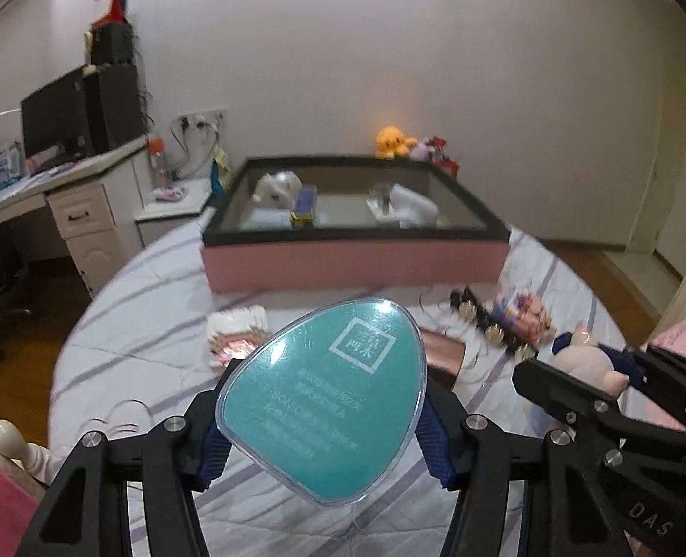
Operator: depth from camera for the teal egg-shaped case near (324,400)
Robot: I'd say 8.0 cm.
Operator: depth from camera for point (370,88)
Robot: I'd say 117.3 cm.
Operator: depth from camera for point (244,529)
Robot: I'd say 10.3 cm.
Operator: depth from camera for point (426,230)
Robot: I'd say 23.7 cm.
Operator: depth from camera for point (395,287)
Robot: I'd say 26.5 cm.
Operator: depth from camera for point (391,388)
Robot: I'd say 8.4 cm.
